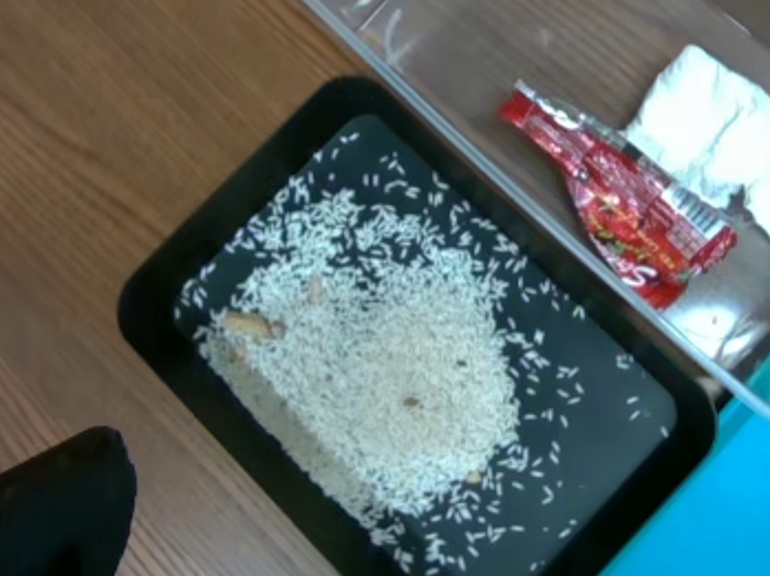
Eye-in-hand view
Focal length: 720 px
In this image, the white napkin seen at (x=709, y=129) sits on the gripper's right.
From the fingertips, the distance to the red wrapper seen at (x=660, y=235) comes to 28.4 cm.
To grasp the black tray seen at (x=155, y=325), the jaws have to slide left.
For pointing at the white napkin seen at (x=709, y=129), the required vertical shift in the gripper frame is down.
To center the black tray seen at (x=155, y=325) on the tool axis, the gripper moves 18.3 cm left and 16.0 cm down.
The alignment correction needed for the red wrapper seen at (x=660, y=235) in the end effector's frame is 9.2 cm right and 9.6 cm down.
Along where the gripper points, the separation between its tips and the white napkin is 28.4 cm.
